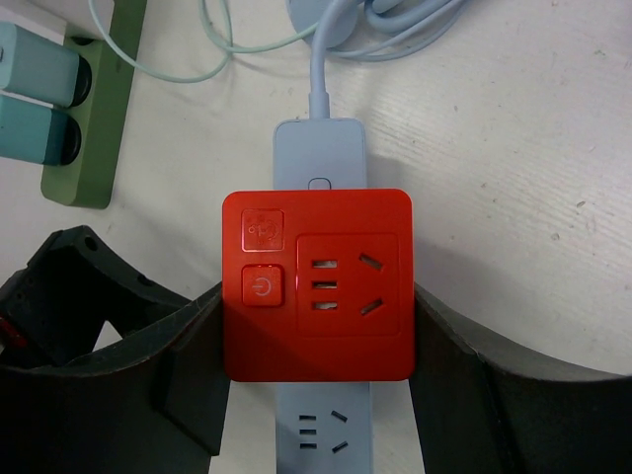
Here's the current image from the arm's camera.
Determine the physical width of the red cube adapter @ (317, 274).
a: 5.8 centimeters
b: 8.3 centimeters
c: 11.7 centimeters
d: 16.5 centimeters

a

